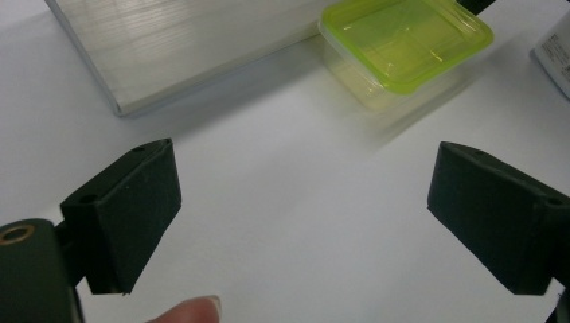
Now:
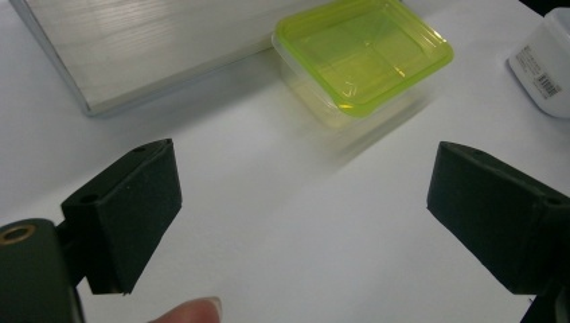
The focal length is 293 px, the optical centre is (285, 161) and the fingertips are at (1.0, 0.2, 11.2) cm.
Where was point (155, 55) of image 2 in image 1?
[179, 57]
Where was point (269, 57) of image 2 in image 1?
[313, 44]
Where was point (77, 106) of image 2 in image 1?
[109, 108]
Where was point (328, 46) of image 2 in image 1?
[369, 31]
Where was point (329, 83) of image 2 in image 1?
[373, 64]
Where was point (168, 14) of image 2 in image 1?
[191, 17]
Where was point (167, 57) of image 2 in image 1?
[191, 58]
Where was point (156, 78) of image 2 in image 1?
[181, 78]
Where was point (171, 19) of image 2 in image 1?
[193, 22]
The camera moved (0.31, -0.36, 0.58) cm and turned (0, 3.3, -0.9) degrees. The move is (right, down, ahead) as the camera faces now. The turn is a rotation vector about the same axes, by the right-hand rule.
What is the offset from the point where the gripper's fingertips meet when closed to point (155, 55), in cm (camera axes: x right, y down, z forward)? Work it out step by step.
Same point in image 1: (179, 57)
Lens distortion: small
With the camera's turn undone = (179, 57) rotated by (0, -3.3, 0.9) degrees = (161, 53)
Shift in x = 161 - 155 = 6 px, too small to triangulate
Depth ~ 25.2 cm
Right of the camera = (x - centre x) * depth / focal length = (155 - 285) * 25.2 / 293 = -11.2 cm
Down from the camera = (y - centre y) * depth / focal length = (55 - 161) * 25.2 / 293 = -9.1 cm
Offset = (right, down, depth) - fingertips = (-11.2, -9.1, 25.2) - (1.0, 0.2, 11.2) = (-12.2, -9.3, 14.0) cm
Would closing now pinch that exact spot? no
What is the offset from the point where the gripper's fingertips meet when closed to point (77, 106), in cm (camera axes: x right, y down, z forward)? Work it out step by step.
Same point in image 1: (109, 108)
Lens distortion: small
With the camera's turn undone = (109, 108) rotated by (0, -3.3, 0.9) degrees = (86, 103)
Shift in x = 86 - 77 = 9 px, too small to triangulate
Depth ~ 22.6 cm
Right of the camera ~ -16.2 cm
Down from the camera ~ -4.3 cm
Offset = (right, down, depth) - fingertips = (-16.2, -4.3, 22.6) - (1.0, 0.2, 11.2) = (-17.2, -4.5, 11.4) cm
Would closing now pinch that exact spot? no
